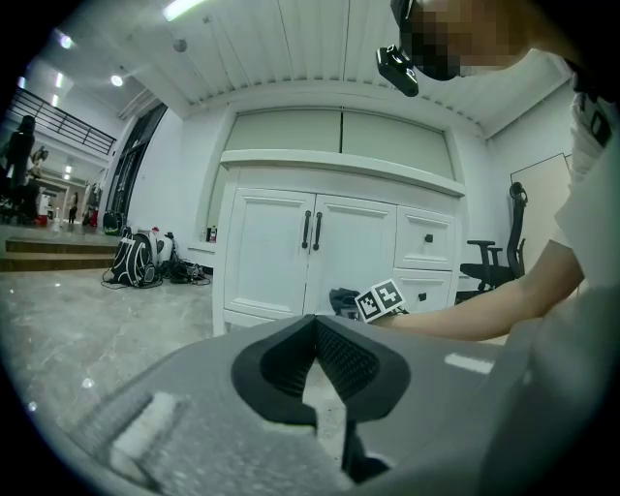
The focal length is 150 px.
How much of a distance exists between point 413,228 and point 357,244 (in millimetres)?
215

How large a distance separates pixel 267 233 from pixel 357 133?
1.98m

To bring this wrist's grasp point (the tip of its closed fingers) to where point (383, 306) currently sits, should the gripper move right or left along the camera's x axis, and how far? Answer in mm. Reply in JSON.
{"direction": "right", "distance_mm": 144}

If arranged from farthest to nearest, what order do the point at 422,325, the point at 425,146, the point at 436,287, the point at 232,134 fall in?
1. the point at 232,134
2. the point at 425,146
3. the point at 436,287
4. the point at 422,325

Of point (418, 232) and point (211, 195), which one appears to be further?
point (211, 195)

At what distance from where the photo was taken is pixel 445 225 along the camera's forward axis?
1.439 ft

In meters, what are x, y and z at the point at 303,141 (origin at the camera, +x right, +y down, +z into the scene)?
(-0.080, -1.312, 1.643)

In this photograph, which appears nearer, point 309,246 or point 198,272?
point 309,246

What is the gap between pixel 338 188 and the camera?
46.1cm

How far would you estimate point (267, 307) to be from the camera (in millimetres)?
454

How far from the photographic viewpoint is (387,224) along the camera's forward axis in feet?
1.48

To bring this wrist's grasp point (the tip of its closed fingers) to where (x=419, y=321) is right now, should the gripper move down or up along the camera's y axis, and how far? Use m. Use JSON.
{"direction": "down", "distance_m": 0.102}

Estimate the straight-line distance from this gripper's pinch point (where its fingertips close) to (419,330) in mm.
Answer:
267

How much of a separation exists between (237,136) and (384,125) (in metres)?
2.11

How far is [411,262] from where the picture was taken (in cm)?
44.2

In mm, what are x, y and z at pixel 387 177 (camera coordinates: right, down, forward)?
(269, -233, 450)

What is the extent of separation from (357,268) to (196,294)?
3.888ft

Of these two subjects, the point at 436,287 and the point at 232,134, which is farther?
the point at 232,134

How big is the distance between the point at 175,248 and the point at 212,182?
3.271ft

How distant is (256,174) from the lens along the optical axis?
0.47 meters

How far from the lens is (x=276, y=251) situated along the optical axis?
1.512 ft

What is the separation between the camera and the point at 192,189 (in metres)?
1.57

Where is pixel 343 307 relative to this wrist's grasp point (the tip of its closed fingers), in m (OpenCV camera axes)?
(0.092, 0.136, 0.299)

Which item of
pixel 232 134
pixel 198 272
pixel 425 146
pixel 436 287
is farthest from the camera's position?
pixel 232 134

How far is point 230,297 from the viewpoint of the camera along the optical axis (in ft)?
1.49

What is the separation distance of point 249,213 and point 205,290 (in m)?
1.02

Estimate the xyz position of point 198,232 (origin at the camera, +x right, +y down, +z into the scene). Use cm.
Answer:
(-142.4, -15.6, 159.0)
